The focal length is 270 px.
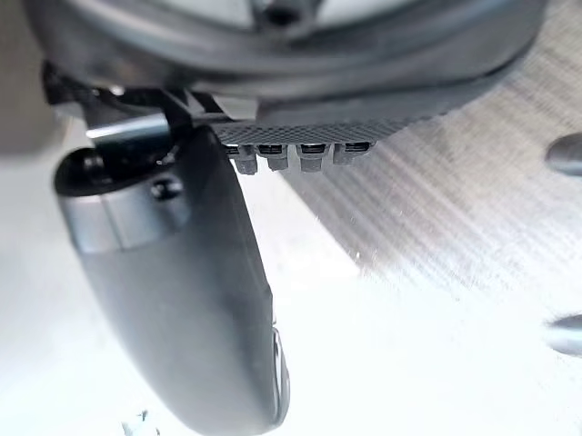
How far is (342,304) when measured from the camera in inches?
30.07

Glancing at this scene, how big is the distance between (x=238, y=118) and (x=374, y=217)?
2.128 ft

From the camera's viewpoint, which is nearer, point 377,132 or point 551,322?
point 377,132

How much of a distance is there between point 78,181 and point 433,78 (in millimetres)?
69

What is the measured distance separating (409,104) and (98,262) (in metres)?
0.069

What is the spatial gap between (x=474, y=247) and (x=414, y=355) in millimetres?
298

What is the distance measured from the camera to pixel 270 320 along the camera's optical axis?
67mm

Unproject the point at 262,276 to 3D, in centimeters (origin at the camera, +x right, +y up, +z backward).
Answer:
(-0.8, -1.4, -6.6)

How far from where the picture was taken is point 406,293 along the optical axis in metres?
0.654

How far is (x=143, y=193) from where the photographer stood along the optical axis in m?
0.045

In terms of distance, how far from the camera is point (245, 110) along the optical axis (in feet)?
0.210

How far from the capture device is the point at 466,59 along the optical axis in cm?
5.2

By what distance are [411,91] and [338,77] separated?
0.017 metres

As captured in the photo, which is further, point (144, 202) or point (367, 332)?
point (367, 332)

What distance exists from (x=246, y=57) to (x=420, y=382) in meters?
0.800

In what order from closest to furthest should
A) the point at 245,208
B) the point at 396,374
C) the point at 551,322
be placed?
the point at 245,208
the point at 551,322
the point at 396,374

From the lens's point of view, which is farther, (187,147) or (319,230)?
(319,230)

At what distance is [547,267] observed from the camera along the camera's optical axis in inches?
19.39

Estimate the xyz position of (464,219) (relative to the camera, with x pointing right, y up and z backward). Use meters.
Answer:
(0.350, 0.002, -0.564)

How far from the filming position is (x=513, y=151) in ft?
1.649

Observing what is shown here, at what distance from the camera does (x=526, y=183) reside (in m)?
0.498

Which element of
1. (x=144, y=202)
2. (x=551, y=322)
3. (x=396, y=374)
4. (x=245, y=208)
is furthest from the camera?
(x=396, y=374)

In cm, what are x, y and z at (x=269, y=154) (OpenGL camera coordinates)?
(-1.1, 2.8, -11.7)
